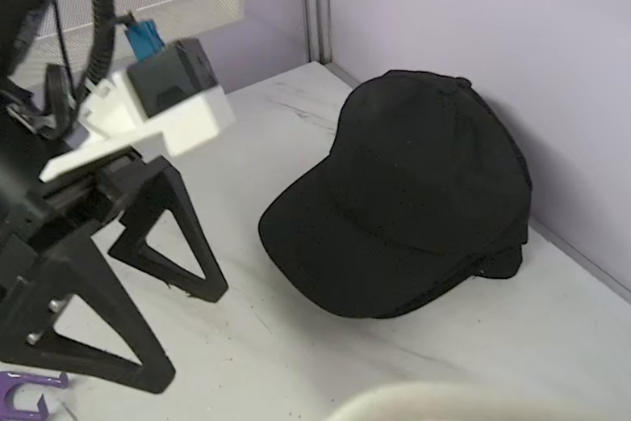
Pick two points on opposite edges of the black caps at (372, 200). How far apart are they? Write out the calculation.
Actual size ≈ 23.7 cm
Edge pixels: (260, 240), (520, 149)
Size in pixels = √((520 − 260)² + (240 − 149)²) = 275 px
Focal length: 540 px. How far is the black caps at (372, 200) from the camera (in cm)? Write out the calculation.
Distance = focal length × actual size ÷ size in pixels = 540 × 23.7 ÷ 275 = 46.5 cm
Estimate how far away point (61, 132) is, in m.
0.271
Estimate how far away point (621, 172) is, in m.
0.456
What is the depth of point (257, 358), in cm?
45.6
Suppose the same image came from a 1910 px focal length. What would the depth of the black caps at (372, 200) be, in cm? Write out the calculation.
Distance = focal length × actual size ÷ size in pixels = 1910 × 23.7 ÷ 275 = 164.6 cm
